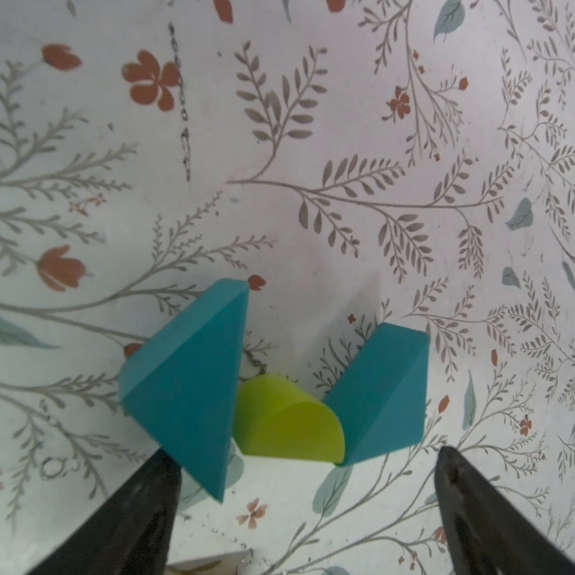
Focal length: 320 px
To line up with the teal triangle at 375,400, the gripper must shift right.
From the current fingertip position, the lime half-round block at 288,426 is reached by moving 7 mm to the left, 9 mm up and 6 mm forward.
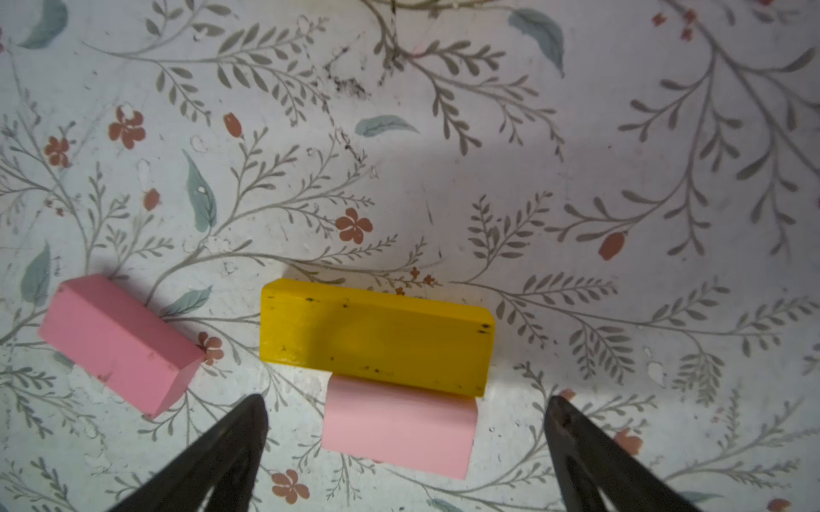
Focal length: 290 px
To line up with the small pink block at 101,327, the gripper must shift left.
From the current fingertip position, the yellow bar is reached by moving 14 mm to the left, 12 mm up and 22 mm forward.
